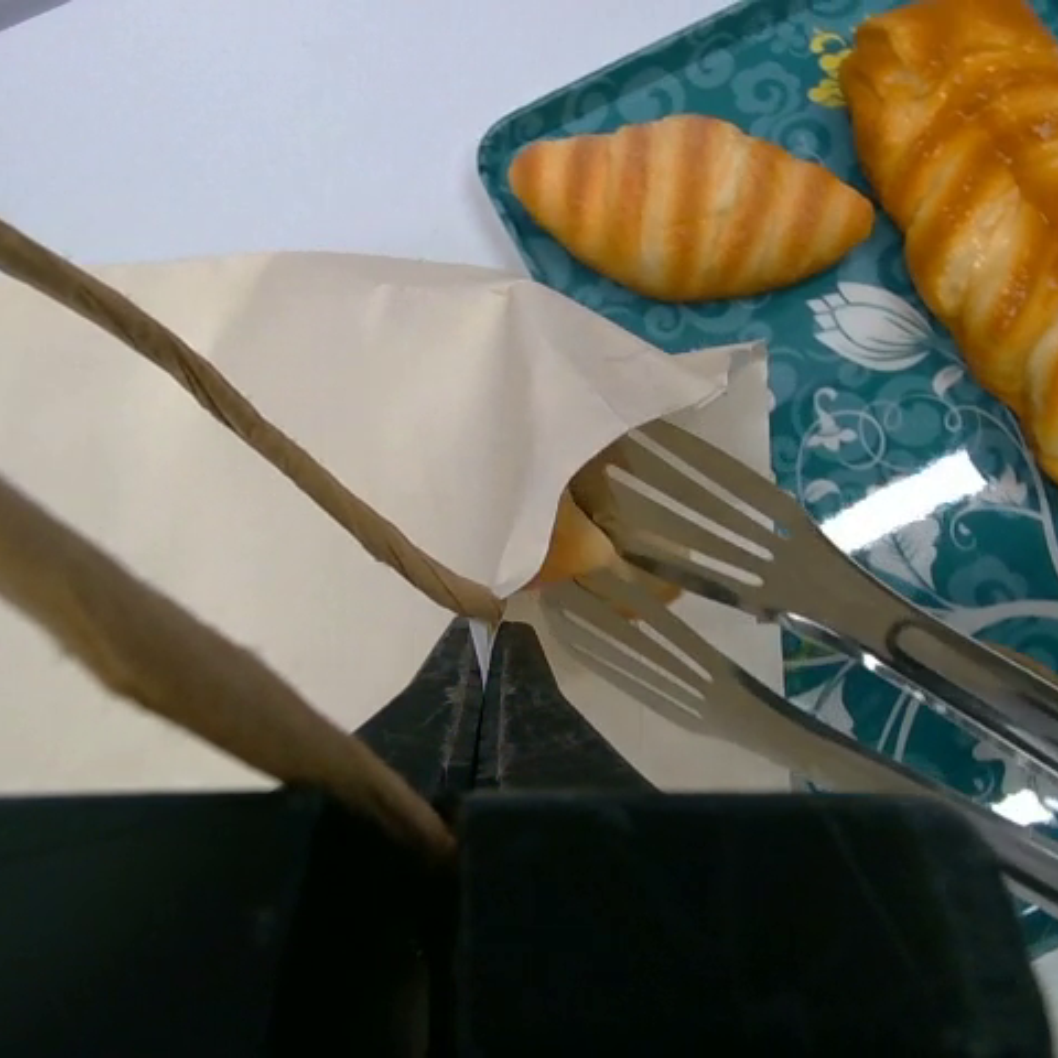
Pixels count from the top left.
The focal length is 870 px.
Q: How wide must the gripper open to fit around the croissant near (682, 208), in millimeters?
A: Approximately 68 millimeters.
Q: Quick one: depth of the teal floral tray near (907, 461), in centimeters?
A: Roughly 33.4 centimeters.
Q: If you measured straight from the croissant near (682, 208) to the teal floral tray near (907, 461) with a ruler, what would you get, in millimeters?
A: Approximately 130 millimeters.
